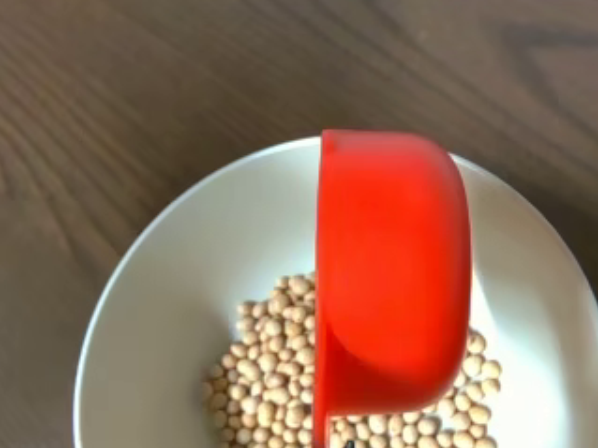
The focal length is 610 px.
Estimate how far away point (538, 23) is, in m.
0.333
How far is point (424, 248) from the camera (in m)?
0.097
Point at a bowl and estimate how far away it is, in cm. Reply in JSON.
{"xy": [229, 238], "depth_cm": 24.1}
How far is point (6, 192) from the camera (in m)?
0.380
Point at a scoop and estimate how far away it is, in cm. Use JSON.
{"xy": [390, 235], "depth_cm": 9.7}
